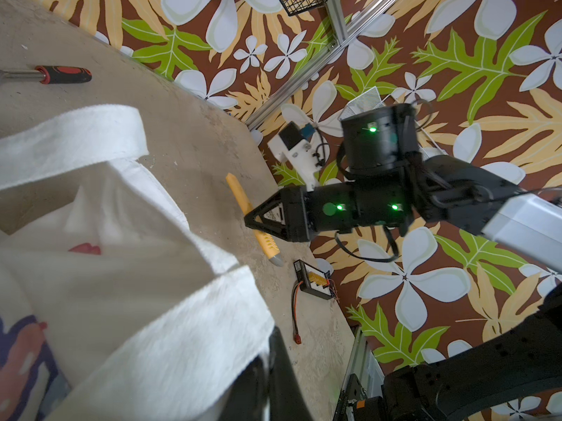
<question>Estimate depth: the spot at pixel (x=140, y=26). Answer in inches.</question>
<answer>roughly 17.2 inches</answer>
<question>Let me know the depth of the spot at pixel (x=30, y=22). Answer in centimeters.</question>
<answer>roughly 28.8 centimeters</answer>
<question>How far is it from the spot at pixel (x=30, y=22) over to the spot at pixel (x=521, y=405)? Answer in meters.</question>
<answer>roughly 1.143 meters</answer>
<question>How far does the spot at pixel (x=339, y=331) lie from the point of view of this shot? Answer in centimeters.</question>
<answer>roughly 61.0 centimeters</answer>
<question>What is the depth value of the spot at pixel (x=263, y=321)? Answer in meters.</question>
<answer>roughly 0.084 meters</answer>
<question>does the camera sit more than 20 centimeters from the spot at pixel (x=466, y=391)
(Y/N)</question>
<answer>Y</answer>
